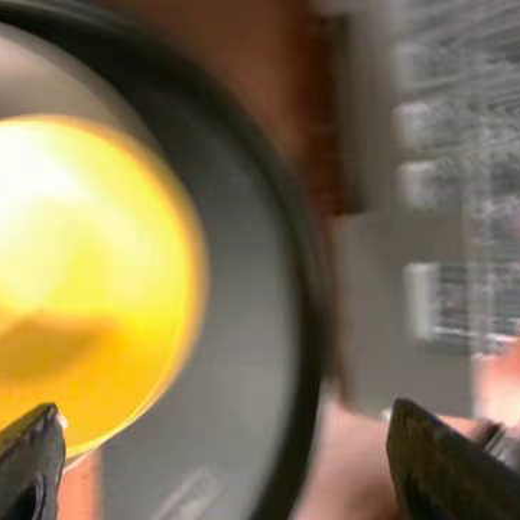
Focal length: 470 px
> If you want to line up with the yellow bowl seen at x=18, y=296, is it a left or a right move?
left
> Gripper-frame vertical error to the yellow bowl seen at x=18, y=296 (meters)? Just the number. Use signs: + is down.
0.031
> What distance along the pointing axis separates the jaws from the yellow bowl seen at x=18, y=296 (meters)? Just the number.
0.104
